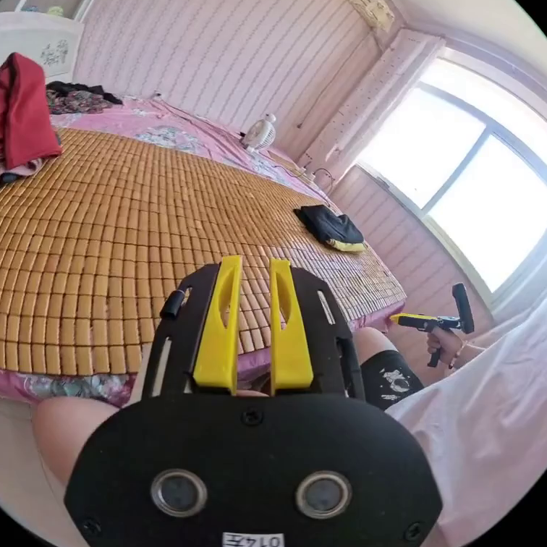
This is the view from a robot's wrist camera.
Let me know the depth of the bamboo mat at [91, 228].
roughly 12.3 in
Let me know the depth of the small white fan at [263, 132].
roughly 50.3 in
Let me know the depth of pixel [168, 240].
roughly 16.8 in
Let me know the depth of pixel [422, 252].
roughly 62.2 in
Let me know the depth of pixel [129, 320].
roughly 10.9 in
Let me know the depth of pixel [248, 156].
roughly 49.4 in
